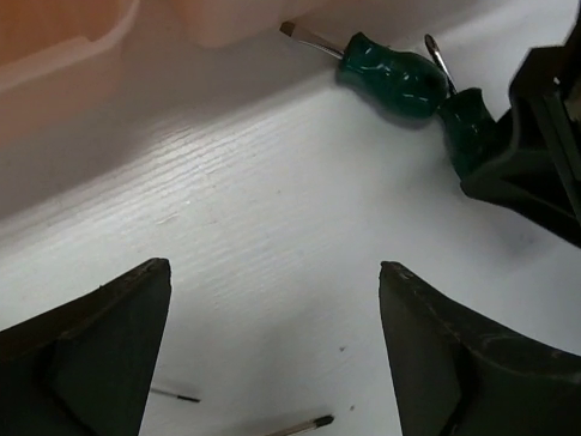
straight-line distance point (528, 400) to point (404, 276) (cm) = 7.0
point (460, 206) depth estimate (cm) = 28.8
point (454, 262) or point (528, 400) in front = point (528, 400)
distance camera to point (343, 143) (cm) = 26.9
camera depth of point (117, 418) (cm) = 10.8
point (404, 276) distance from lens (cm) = 12.6
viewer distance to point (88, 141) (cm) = 23.4
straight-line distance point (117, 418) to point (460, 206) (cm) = 23.7
